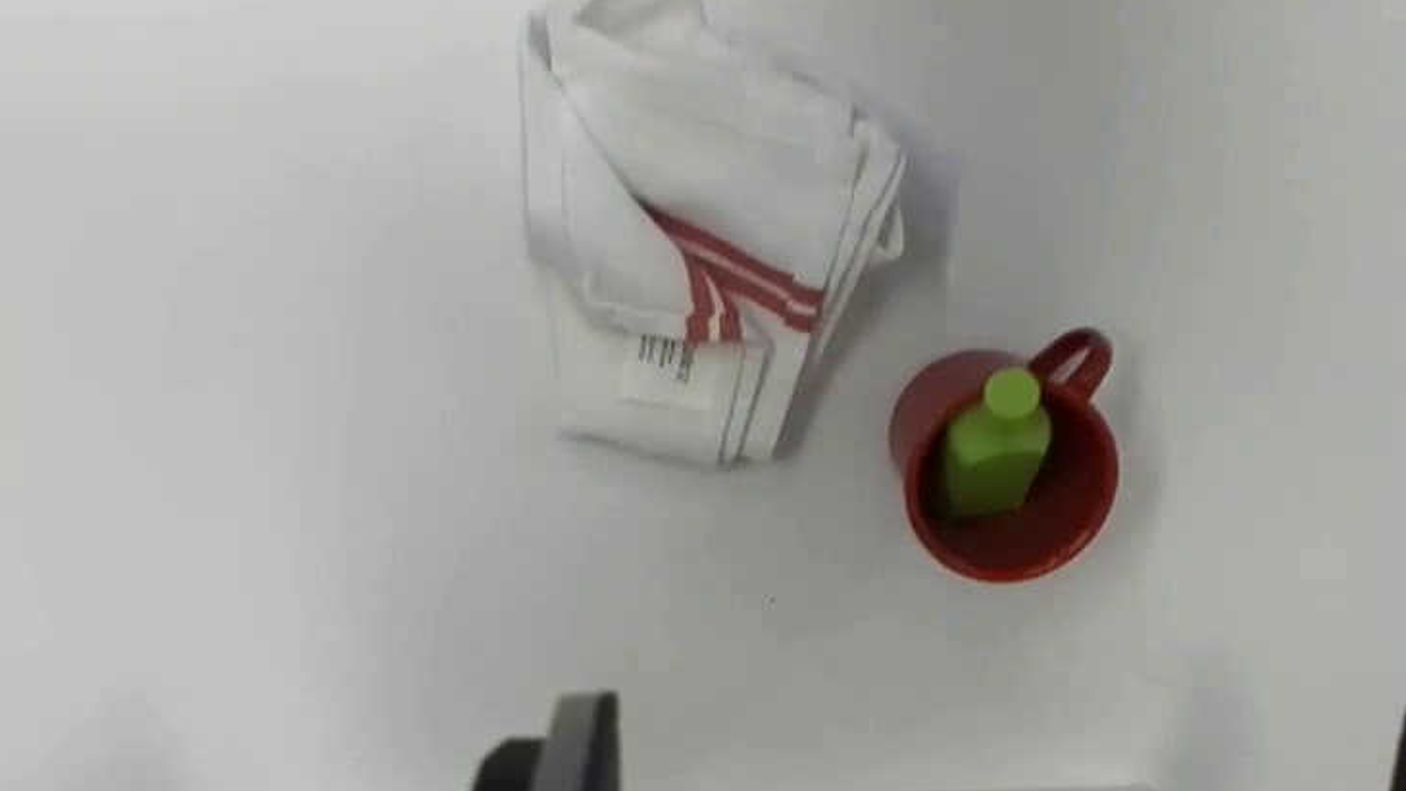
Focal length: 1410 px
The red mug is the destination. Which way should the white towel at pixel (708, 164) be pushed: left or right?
Right
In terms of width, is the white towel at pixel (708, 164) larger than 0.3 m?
No
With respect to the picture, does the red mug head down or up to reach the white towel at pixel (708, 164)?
Up
